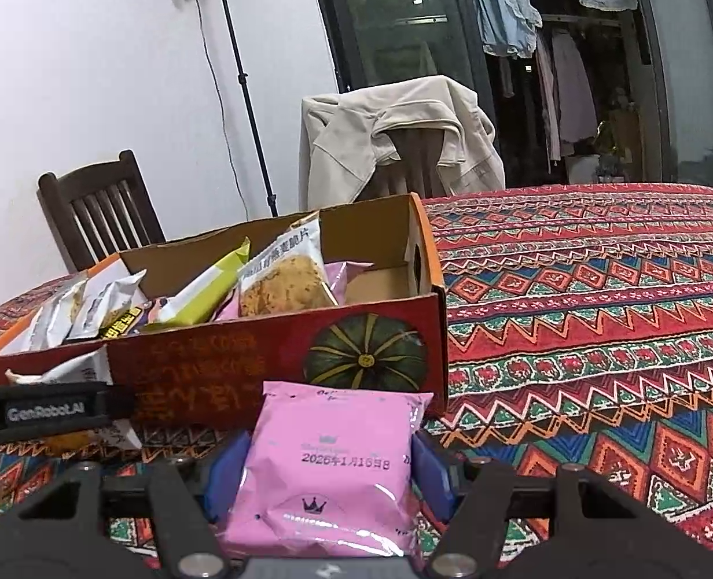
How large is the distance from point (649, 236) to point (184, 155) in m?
1.47

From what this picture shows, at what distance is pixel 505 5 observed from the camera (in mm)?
1965

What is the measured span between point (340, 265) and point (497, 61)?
3014mm

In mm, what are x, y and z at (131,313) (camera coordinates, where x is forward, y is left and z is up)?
(298, 172, -15)

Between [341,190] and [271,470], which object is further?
[341,190]

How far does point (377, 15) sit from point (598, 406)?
2066mm

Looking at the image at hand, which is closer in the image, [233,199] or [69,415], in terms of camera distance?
[69,415]

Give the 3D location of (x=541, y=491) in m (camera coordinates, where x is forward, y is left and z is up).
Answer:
(0.080, -0.041, -0.043)

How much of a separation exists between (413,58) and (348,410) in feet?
6.81

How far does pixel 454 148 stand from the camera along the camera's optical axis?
43.17 inches

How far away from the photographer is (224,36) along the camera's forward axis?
1.55 m

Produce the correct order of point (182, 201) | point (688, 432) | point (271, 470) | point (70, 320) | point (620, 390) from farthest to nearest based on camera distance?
point (182, 201), point (70, 320), point (620, 390), point (688, 432), point (271, 470)

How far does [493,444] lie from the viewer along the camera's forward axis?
0.606ft

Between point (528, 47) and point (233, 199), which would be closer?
point (233, 199)

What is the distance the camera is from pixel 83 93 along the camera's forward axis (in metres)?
0.93

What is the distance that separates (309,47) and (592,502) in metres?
1.98

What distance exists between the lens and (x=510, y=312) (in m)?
0.30

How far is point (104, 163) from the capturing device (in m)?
1.00

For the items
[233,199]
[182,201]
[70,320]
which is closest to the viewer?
[70,320]

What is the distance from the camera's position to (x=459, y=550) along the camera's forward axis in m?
0.06

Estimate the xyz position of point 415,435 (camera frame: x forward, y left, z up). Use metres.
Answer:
(0.133, -0.020, -0.047)

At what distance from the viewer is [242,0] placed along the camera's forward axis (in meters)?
1.52

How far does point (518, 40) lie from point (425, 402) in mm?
2594
